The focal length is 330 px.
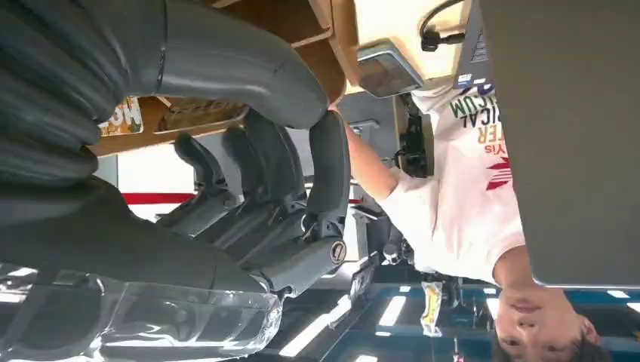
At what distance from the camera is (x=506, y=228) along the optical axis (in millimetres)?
631

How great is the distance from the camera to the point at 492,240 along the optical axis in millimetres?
642

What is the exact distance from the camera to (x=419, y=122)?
2142mm

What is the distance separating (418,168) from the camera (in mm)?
2086

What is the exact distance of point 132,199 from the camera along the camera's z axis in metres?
1.20

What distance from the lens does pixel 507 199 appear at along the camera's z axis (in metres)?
0.64
